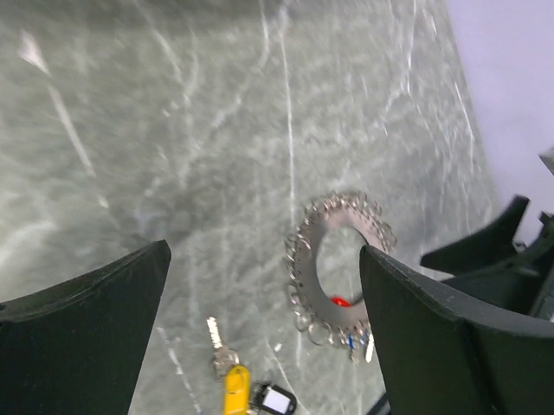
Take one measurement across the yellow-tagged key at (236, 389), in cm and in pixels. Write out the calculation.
Physical size ≈ 2.1 cm
Endpoints: (225, 389), (249, 391)
Apparent size = √((249 − 225)² + (391 − 389)²) = 24 px
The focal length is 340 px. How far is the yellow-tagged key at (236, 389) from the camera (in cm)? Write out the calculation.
Depth = focal length × physical size / apparent size = 340 × 2.1 / 24 = 29.8 cm
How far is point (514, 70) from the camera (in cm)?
55.6
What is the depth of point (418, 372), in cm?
8.7
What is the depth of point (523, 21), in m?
0.526
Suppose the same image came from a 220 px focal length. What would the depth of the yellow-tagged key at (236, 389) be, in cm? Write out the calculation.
Depth = focal length × physical size / apparent size = 220 × 2.1 / 24 = 19.2 cm
